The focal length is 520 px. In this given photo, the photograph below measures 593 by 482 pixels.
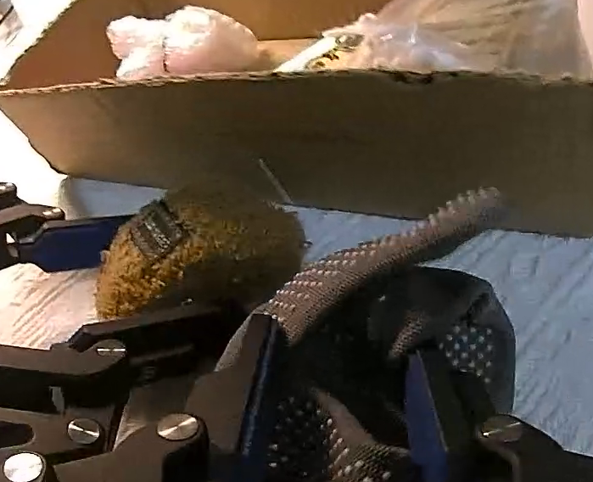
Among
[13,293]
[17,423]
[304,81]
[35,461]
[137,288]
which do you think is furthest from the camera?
[13,293]

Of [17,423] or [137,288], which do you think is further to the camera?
[137,288]

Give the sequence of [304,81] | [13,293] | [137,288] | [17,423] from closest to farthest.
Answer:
[17,423] → [304,81] → [137,288] → [13,293]

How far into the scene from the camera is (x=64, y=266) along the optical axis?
0.173 meters

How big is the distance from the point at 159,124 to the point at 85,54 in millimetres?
129

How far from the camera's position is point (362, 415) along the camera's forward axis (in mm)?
115

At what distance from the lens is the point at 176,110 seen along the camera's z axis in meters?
0.162

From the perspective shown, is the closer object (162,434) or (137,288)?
(162,434)

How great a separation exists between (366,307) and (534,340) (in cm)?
5.4

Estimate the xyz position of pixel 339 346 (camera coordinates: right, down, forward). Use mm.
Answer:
(10, 25, 120)

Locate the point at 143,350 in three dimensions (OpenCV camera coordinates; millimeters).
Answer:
(-42, 31, 138)

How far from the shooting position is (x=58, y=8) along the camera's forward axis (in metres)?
0.418

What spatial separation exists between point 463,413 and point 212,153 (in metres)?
0.126

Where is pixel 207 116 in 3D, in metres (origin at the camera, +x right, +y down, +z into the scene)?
(-0.028, -0.038, 0.159)

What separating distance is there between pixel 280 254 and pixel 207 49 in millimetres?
122

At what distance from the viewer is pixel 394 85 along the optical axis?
11.9 cm

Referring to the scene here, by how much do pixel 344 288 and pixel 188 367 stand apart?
5.8 cm

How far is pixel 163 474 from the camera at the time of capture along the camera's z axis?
70mm

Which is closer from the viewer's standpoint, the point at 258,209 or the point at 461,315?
the point at 461,315

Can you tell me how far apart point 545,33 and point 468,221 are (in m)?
0.065

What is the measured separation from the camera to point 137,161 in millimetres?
209

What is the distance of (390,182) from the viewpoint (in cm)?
15.8

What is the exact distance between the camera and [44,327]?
0.199m
